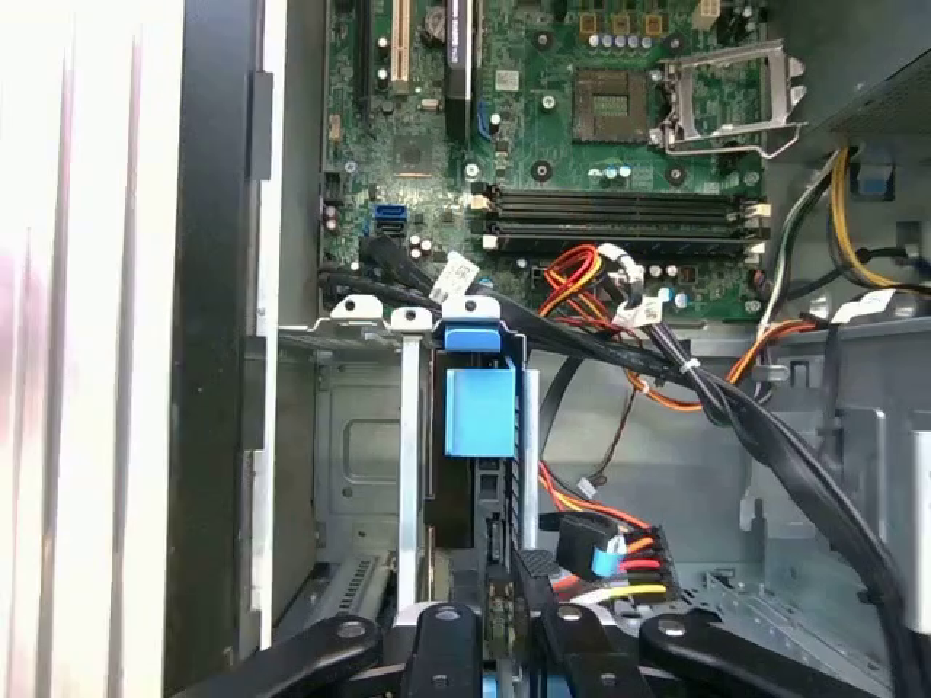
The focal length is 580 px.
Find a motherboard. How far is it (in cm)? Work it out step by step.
Location: (492, 137)
Endpoints: (326, 151), (762, 161)
Span in the image = sqrt((762 - 326)^2 + (161 - 151)^2) = 436 px
Actual span: about 24.2 cm
Depth = focal length * actual span / span in the image = 580 * 24.2 / 436 = 32.2 cm
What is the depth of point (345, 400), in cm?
32.6
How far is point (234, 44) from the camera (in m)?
0.158
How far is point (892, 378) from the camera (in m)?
0.225
